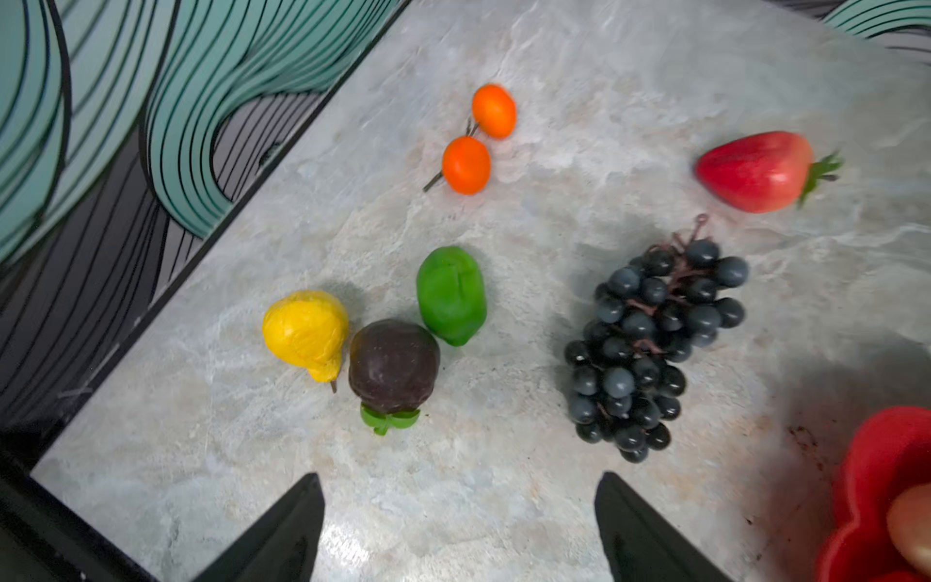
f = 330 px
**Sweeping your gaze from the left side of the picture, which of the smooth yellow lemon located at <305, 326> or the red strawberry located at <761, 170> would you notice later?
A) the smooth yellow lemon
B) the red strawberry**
B)

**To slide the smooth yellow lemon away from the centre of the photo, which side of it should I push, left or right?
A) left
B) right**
B)

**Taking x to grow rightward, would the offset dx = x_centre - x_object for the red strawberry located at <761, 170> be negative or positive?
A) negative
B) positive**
A)

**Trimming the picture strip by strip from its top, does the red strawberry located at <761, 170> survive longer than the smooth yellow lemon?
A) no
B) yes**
A)

